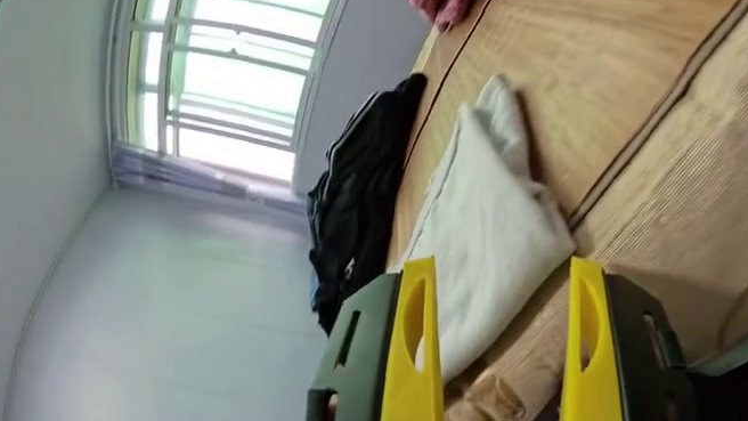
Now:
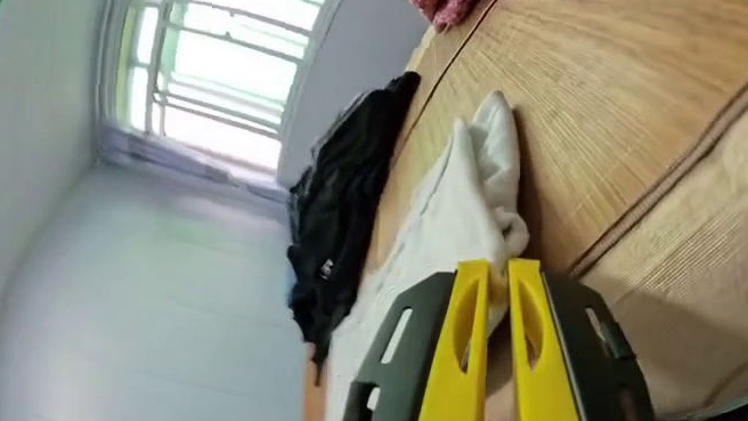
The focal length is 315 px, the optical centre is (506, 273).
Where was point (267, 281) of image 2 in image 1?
[290, 291]
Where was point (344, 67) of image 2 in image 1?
[352, 76]
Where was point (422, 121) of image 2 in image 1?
[431, 117]
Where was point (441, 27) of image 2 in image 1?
[444, 27]
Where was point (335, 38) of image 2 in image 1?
[340, 46]
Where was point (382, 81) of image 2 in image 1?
[390, 84]
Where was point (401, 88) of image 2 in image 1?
[409, 89]
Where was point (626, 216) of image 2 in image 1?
[617, 158]
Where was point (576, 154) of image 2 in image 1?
[572, 117]
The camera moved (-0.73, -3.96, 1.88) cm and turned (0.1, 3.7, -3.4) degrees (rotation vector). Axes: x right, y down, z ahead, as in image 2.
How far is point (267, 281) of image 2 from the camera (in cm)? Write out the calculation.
In image 1: (290, 291)
Lens distortion: too large to triangulate
Estimated depth ≈ 219.9 cm
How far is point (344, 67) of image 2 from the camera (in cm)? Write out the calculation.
In image 1: (352, 76)
Lens distortion: too large to triangulate
Estimated depth ≈ 186.5 cm
